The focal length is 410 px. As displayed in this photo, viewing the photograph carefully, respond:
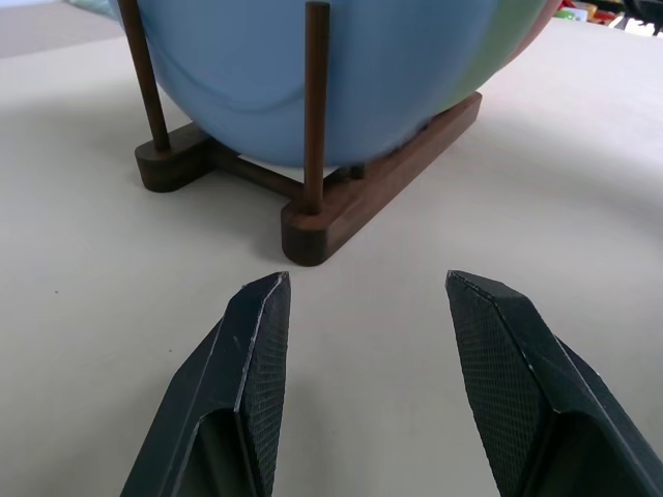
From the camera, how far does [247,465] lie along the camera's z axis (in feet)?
0.208

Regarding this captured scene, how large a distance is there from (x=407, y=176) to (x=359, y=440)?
0.156 metres

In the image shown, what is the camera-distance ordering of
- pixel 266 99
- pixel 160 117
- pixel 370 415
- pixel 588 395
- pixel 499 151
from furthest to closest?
pixel 499 151, pixel 160 117, pixel 266 99, pixel 370 415, pixel 588 395

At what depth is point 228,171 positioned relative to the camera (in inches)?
9.00

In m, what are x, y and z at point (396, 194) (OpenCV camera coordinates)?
(0.036, -0.031, 0.230)

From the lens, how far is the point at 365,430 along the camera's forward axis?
0.122m

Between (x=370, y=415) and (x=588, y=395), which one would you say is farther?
(x=370, y=415)

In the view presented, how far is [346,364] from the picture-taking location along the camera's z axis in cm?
14.1

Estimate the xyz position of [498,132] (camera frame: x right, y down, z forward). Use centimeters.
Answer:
(12.2, -8.7, 29.9)

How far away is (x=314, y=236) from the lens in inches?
6.80

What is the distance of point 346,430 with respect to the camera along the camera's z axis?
0.400 ft

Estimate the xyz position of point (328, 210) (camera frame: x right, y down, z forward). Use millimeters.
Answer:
(-1, -17, 183)

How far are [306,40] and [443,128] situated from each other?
0.491 ft

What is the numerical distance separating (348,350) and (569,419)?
93 millimetres

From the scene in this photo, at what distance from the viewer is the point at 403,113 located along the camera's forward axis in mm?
157

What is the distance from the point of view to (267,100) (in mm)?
162

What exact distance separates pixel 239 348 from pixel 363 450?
69 mm

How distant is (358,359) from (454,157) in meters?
0.174

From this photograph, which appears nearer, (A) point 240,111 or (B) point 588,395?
(B) point 588,395

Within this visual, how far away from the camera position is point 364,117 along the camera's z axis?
0.155 m

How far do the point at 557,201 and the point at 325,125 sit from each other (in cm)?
15.4

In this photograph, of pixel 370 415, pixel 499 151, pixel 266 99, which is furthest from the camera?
pixel 499 151

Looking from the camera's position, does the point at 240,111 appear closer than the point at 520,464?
No
